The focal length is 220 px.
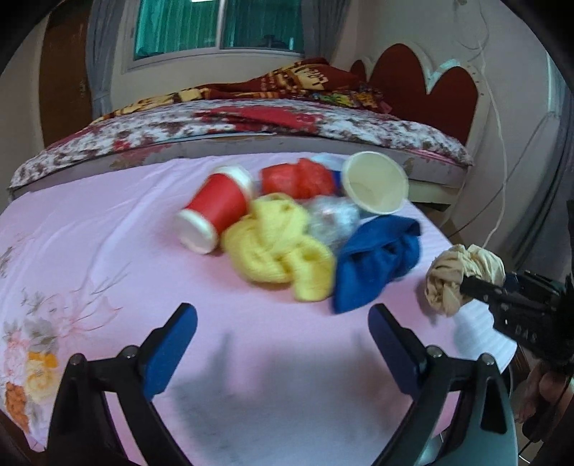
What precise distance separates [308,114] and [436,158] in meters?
0.527

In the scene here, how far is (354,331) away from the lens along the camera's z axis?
6.39 inches

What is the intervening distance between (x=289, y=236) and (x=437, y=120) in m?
1.200

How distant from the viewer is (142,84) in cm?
120.5

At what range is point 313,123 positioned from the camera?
1.666 ft

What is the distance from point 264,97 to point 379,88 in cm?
85.2

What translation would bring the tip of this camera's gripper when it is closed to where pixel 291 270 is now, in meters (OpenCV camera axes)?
(0.008, -0.014, 0.045)

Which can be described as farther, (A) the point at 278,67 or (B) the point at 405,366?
(A) the point at 278,67

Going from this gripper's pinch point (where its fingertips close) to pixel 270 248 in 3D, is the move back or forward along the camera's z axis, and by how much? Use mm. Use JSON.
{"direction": "forward", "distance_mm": 38}

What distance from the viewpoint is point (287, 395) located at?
4.84 inches

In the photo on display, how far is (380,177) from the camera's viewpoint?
0.697 feet

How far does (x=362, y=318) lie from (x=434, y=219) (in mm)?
1002

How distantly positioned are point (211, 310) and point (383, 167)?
0.222 m

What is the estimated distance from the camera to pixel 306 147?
526 millimetres

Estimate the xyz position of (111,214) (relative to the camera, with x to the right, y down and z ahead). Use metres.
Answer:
(-0.262, -0.046, 0.263)

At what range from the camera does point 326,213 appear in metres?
0.202

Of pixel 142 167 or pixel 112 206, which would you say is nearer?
pixel 112 206

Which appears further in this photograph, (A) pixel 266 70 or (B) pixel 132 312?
(A) pixel 266 70

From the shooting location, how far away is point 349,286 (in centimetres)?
17.7

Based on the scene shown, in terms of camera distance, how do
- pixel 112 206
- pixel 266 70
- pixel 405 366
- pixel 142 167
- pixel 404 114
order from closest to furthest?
pixel 405 366 → pixel 112 206 → pixel 142 167 → pixel 404 114 → pixel 266 70

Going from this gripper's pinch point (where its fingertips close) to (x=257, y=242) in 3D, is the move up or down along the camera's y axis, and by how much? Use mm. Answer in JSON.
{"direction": "up", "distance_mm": 37}

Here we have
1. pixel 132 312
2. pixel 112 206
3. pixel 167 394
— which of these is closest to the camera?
pixel 167 394

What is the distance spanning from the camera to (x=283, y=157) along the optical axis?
17.81 inches

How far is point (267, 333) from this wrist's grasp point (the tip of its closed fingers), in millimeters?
46

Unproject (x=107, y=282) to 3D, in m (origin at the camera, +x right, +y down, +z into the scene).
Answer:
(-0.181, 0.040, 0.174)

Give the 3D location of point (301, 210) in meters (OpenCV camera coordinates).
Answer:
(0.017, -0.028, 0.182)

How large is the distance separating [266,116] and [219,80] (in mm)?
1457
